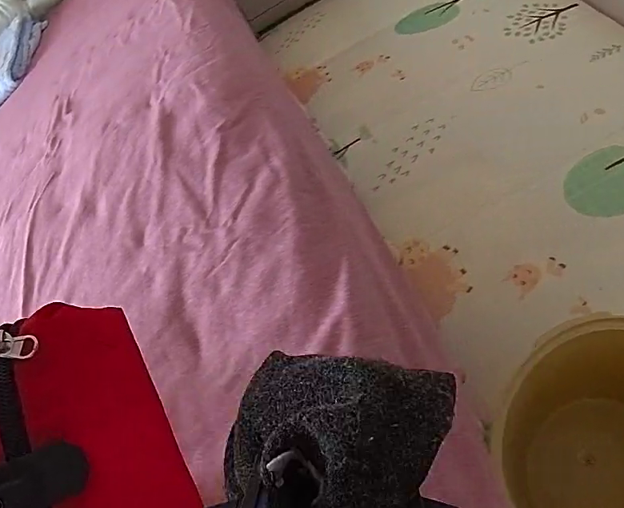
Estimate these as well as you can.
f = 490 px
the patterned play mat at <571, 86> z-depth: 38.5 in
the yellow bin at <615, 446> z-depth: 23.7 in
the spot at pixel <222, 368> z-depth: 14.3 in
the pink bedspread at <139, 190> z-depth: 21.0 in
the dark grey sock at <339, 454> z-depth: 3.5 in
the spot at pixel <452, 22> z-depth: 49.5 in
